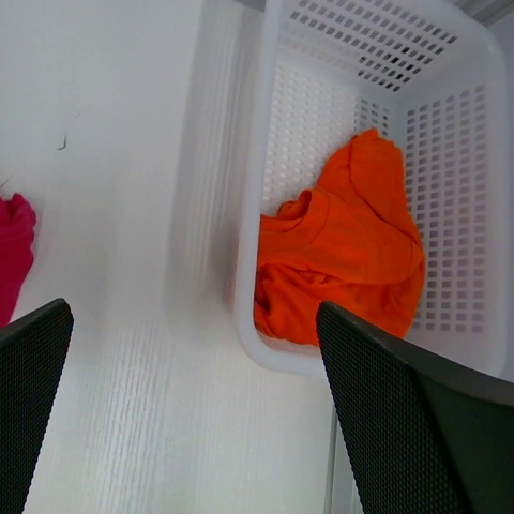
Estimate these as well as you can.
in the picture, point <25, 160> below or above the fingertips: above
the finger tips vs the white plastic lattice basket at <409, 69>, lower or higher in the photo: lower
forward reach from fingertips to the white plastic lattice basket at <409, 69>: 36 cm
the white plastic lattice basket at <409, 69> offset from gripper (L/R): 23 cm to the right
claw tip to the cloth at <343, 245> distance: 25 cm
